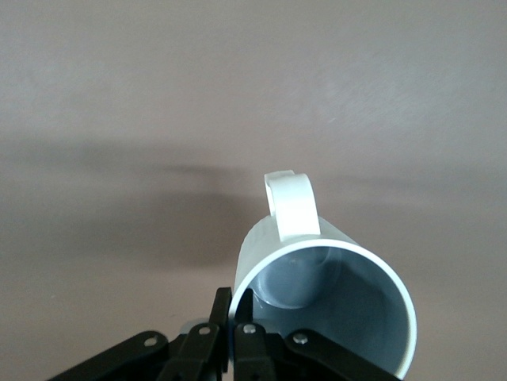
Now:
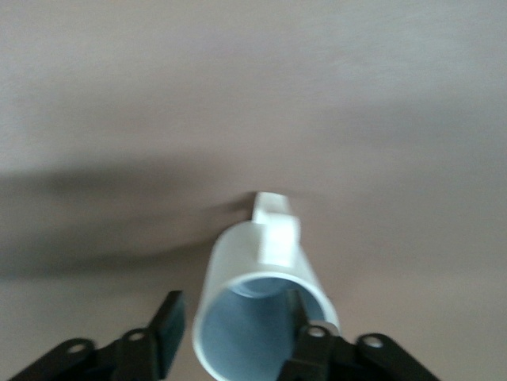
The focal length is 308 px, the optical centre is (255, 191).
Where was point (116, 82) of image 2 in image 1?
[20, 112]
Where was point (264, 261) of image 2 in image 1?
moved
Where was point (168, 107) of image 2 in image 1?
[57, 139]
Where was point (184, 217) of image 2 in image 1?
[57, 223]
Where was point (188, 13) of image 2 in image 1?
[84, 76]
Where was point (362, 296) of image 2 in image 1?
[192, 314]
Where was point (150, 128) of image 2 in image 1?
[41, 151]
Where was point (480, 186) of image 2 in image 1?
hidden
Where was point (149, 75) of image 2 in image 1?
[46, 113]
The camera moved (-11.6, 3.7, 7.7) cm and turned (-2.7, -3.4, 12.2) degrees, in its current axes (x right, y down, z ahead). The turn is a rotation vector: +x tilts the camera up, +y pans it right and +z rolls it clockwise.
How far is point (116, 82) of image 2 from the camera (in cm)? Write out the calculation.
Match in image 1: (20, 112)
Lens distortion: small
Corrected for the turn = (20, 112) rotated by (2.7, 3.4, -12.2) degrees = (33, 148)
Parallax in x = 33 - 116 = -83 px
Pixels from centre = 33 - 255 = -222 px
Depth = (focal length · move right - pixels from centre · move ahead) / parallax = (308 · (-11.6) - (-222) · 7.7) / (-83) = (-3572.8 - (-1709.4)) / (-83) = -1863.4 / (-83) = 22.5 cm
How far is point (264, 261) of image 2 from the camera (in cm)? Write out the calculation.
Match in image 1: it moved, so can't triangulate
Estimated depth ≈ 16.8 cm
